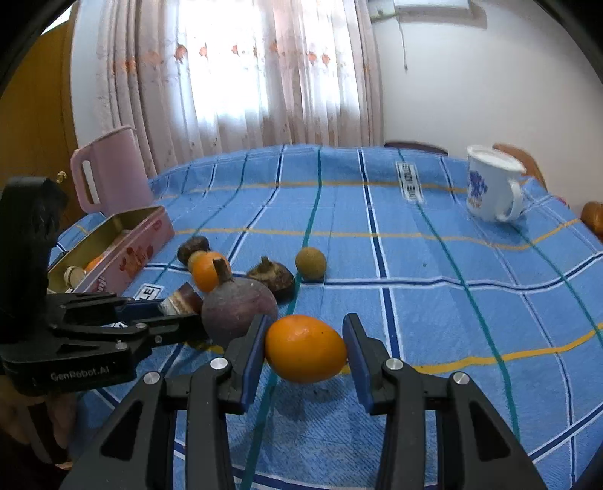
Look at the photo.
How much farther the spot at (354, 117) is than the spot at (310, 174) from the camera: one hundred thirty-seven centimetres.
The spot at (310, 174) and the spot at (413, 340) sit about thirty-three centimetres from each other.
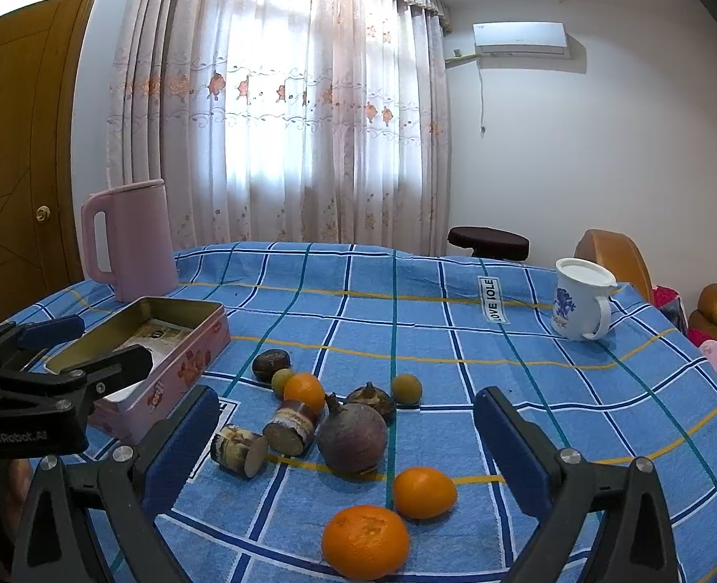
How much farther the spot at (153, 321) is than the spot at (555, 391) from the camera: eleven centimetres.
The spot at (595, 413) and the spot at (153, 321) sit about fifty-six centimetres from each other.
